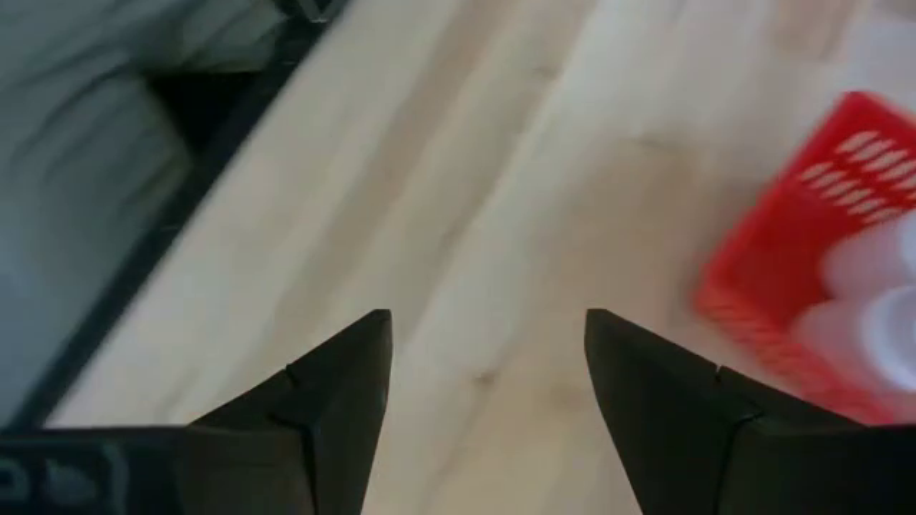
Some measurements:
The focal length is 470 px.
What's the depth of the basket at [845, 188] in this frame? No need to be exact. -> ~216 millimeters
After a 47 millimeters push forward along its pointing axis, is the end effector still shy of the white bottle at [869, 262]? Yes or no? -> yes
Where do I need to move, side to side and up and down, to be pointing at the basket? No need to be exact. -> right 172 millimeters and up 9 millimeters
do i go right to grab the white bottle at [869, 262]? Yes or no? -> yes
